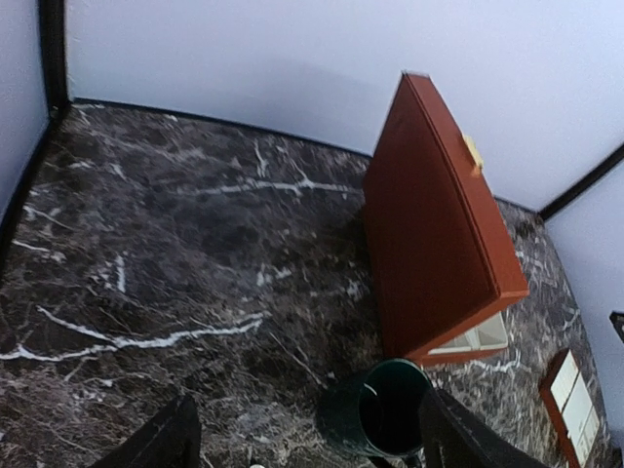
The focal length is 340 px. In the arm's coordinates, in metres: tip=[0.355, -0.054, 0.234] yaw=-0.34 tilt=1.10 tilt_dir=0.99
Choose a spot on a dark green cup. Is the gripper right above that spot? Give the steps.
Dark green cup: pixel (369, 411)
Where the gripper would land: (207, 430)
Offset right in the picture ≈ 0.164 m
Offset up in the picture ≈ 0.024 m
Picture right, in the arm's axes = (cos(yaw), sin(yaw)) = (cos(-0.34), sin(-0.34)) = (0.943, -0.333)
Picture up, in the arm's axes = (-sin(yaw), cos(yaw)) = (0.333, 0.943)
Move = offset right * picture right + offset up * picture up = 0.164 * (0.943, -0.333) + 0.024 * (0.333, 0.943) = (0.163, -0.032) m
Target = tip + move = (0.355, -0.054) + (0.163, -0.032) = (0.518, -0.086) m
Distance to move = sqrt(0.163^2 + (-0.032)^2) = 0.166 m
Lined up (within 0.02 m)? 0.166 >= 0.02, so no
